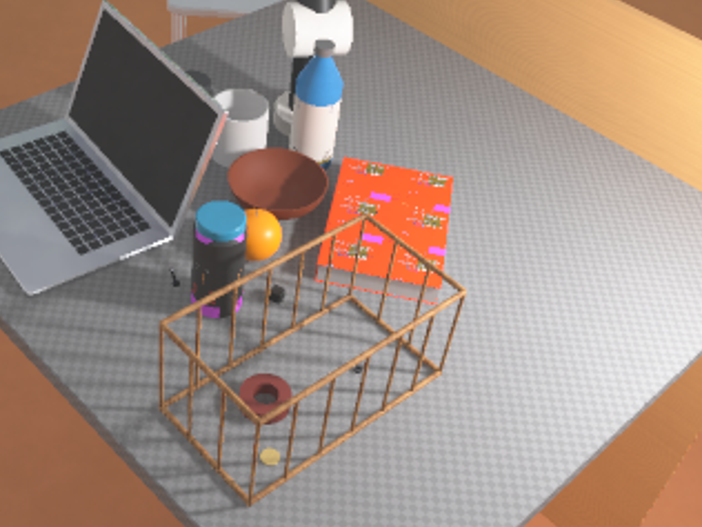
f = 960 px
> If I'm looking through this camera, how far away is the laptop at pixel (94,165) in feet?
4.7 feet
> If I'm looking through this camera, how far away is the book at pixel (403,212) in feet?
4.6 feet
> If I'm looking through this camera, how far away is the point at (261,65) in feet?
5.6 feet
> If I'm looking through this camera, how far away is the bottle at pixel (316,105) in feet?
4.6 feet
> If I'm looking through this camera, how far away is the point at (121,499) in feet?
6.9 feet
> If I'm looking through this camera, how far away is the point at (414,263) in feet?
4.4 feet
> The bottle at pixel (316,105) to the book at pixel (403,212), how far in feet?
0.7 feet
